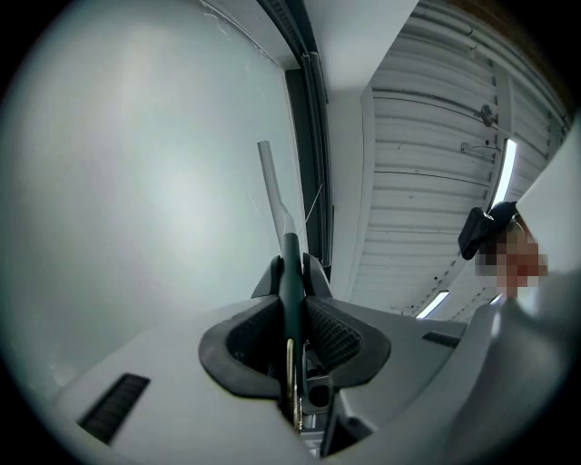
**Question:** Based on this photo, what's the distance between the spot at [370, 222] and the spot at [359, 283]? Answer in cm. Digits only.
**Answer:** 113

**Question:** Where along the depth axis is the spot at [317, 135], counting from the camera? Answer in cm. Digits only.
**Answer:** 37

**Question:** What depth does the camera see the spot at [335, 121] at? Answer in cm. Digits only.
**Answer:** 87

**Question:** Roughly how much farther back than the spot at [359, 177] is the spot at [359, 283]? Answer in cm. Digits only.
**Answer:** 95

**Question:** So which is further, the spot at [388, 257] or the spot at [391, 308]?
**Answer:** spot at [391, 308]

